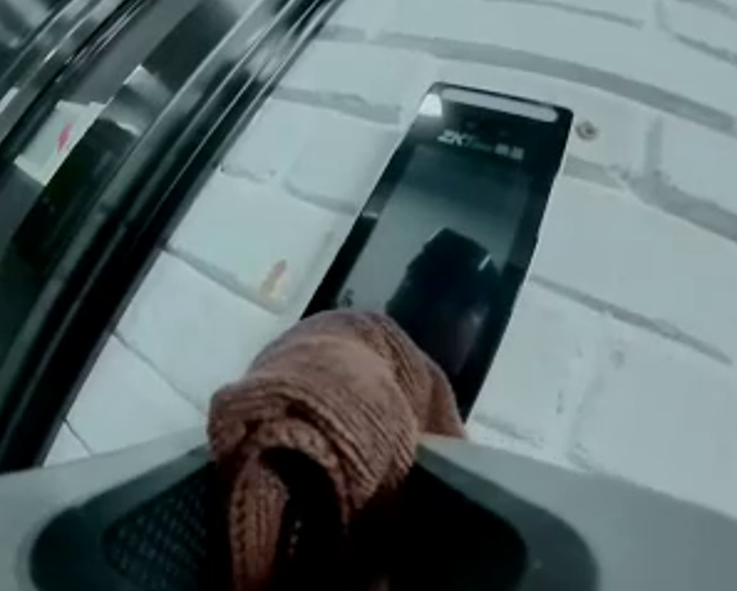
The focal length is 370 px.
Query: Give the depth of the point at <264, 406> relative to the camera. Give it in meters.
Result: 0.078 meters.
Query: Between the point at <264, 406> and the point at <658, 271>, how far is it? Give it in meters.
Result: 0.172 meters.
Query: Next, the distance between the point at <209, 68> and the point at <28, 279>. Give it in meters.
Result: 0.176 meters.
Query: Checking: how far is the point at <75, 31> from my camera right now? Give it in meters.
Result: 0.626 meters.
